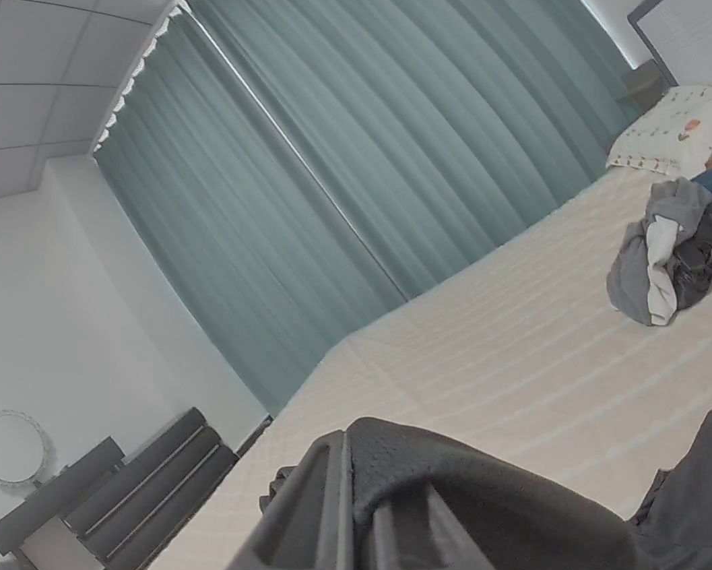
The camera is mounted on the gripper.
The distance between the lens and the surface at (x=627, y=169) is 1.02 m.
The distance between the lens and the surface at (x=616, y=40) is 1.18 m.
The distance between the lens and the surface at (x=50, y=180) is 2.26 m.
The distance between the lens and the surface at (x=382, y=352) is 1.28 m.
The distance between the lens and the surface at (x=289, y=446) is 1.01 m.
The distance between the lens and the surface at (x=283, y=236) is 2.22 m.
The estimated depth of the surface at (x=275, y=78) from the camera is 1.84 m.
